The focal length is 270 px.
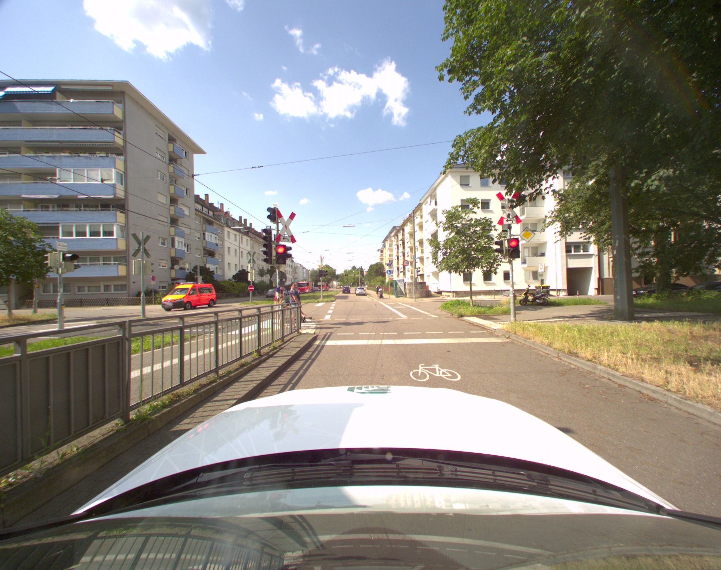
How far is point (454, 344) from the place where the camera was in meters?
6.68

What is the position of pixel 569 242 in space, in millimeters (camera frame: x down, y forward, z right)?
(-4269, 28784, 21739)

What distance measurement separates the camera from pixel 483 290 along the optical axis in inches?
1234

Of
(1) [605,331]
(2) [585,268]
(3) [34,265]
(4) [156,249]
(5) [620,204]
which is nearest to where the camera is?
(1) [605,331]

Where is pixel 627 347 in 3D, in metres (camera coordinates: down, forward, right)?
(1.22, 5.17, 5.01)

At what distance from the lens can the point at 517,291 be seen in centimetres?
3165

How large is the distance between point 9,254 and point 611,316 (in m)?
29.3

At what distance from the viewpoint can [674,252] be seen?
390 inches

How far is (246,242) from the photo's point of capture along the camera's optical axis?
6469 cm

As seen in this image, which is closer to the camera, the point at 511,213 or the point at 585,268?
the point at 511,213

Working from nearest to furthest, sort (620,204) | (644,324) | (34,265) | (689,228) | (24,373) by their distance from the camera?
1. (24,373)
2. (644,324)
3. (620,204)
4. (689,228)
5. (34,265)

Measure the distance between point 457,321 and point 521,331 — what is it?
3.81m

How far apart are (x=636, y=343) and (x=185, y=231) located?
46.4m

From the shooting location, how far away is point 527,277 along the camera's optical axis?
3447cm

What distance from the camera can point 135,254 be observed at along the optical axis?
1389cm

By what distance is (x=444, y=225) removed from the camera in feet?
50.8

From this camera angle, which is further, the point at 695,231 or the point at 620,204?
the point at 695,231

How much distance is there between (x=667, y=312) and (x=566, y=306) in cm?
547

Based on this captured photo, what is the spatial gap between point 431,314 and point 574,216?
854 cm

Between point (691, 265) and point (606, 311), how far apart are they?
3.14m

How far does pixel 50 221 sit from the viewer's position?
26.9 m

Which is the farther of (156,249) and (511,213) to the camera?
(156,249)

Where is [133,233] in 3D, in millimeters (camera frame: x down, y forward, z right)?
(-2493, 13804, -11884)
